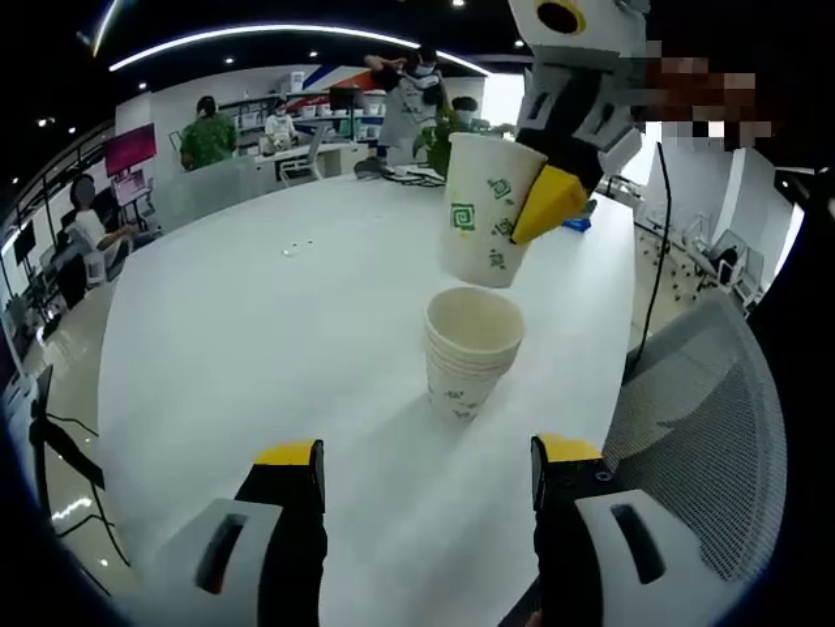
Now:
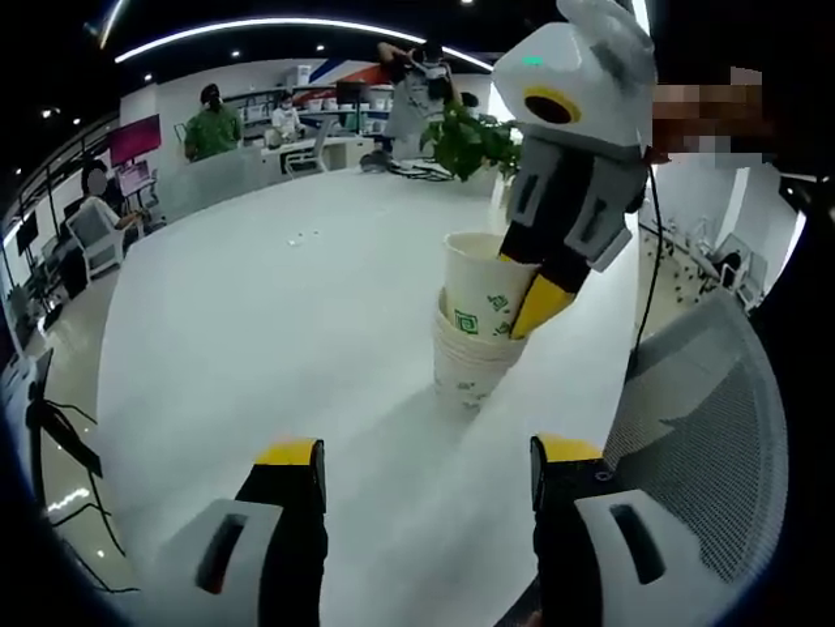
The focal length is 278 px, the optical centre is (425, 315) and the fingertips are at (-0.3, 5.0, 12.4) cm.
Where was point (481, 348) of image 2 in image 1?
[472, 358]
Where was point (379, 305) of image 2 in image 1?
[373, 314]
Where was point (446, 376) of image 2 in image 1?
[439, 386]
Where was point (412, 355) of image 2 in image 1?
[406, 364]
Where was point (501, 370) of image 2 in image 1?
[494, 377]
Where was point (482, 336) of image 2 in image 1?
[473, 344]
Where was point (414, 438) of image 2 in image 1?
[410, 444]
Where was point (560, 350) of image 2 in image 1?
[555, 353]
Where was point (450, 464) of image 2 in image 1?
[447, 469]
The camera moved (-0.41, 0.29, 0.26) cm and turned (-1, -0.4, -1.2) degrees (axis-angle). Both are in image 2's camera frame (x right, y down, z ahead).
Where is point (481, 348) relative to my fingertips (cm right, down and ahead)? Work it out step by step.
In image 1: (472, 358)
Lens distortion: small
With the camera's turn undone = (472, 358) rotated by (1, 0.4, 1.2) degrees = (473, 354)
Parallax in x = 473 - 481 = -8 px, too small to triangulate
Depth by eye ~ 19.7 cm
Right of the camera = (x - centre x) * depth / focal length = (481 - 425) * 19.7 / 278 = 4.0 cm
Down from the camera = (y - centre y) * depth / focal length = (348 - 315) * 19.7 / 278 = 2.3 cm
From the fingertips = (right, down, depth) - fingertips = (4.0, 2.3, 19.7) - (-0.3, 5.0, 12.4) = (4.3, -2.7, 7.3) cm
Would the fingertips close on that exact spot? no
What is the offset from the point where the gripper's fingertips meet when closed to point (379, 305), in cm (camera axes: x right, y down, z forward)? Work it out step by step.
In image 1: (373, 314)
Lens distortion: small
With the camera's turn undone = (373, 314) rotated by (1, 0.4, 1.2) degrees = (375, 308)
Parallax in x = 375 - 379 = -4 px, too small to triangulate
Depth by eye ~ 36.0 cm
Right of the camera ~ -6.1 cm
Down from the camera ~ -1.4 cm
From the fingertips = (right, down, depth) - fingertips = (-6.1, -1.4, 36.0) - (-0.3, 5.0, 12.4) = (-5.8, -6.4, 23.6) cm
Would the fingertips close on that exact spot? no
